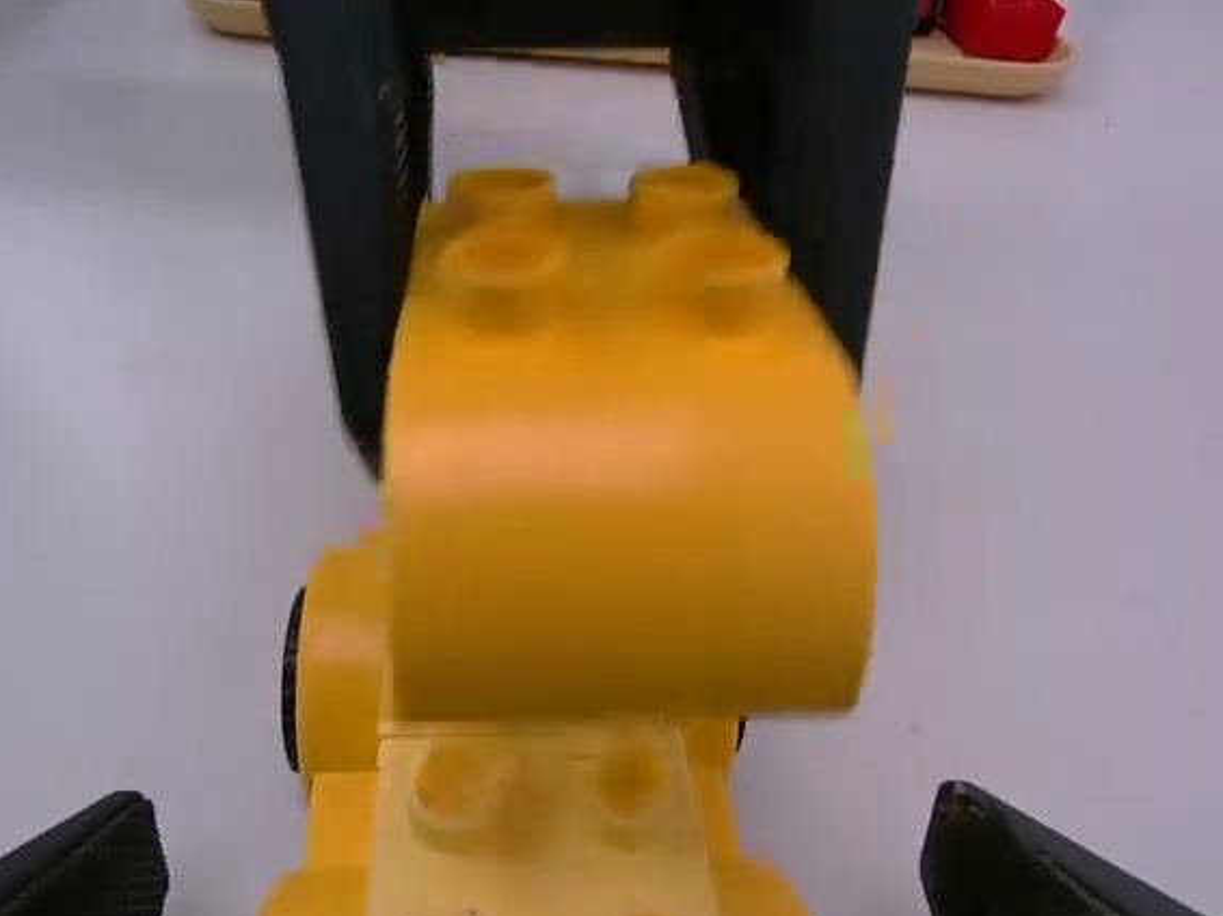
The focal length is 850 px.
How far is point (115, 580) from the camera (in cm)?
14.8
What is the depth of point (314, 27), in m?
0.062
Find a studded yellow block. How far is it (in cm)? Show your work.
Position in the image: (629, 491)
Opposite edges: (384, 445), (860, 440)
Apparent span = √((860 − 384)² + (445 − 440)²) = 476 px
True span ≈ 3.1 cm
Depth = focal length × true span / apparent span = 850 × 3.1 / 476 = 5.5 cm
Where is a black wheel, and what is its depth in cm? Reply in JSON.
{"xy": [299, 605], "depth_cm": 11.2}
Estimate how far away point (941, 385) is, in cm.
20.3
